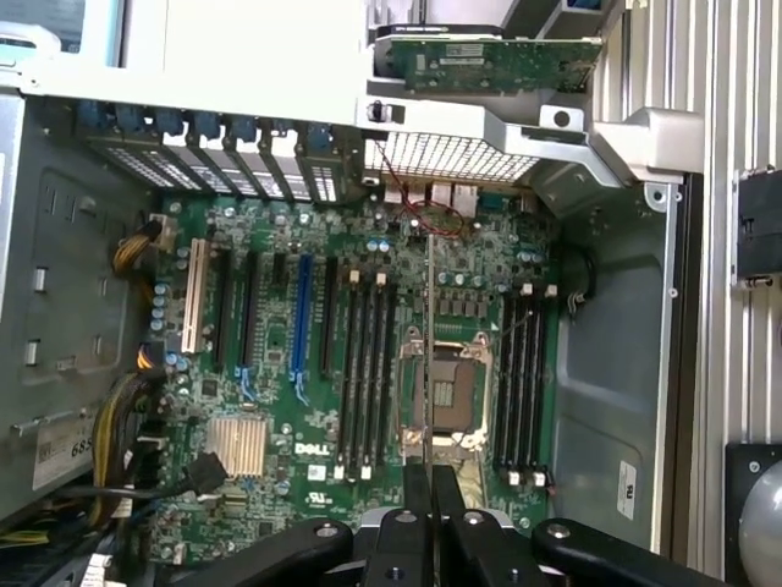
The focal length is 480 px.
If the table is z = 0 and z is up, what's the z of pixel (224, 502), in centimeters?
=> Approximately 1.9cm
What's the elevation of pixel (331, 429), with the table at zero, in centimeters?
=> Approximately 1.8cm
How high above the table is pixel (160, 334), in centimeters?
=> Approximately 1.9cm
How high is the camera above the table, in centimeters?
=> Approximately 40.4cm
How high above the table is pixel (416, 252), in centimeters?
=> Approximately 1.6cm
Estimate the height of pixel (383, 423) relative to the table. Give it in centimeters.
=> Approximately 2.0cm
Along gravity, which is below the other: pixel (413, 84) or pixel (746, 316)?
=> Pixel (746, 316)
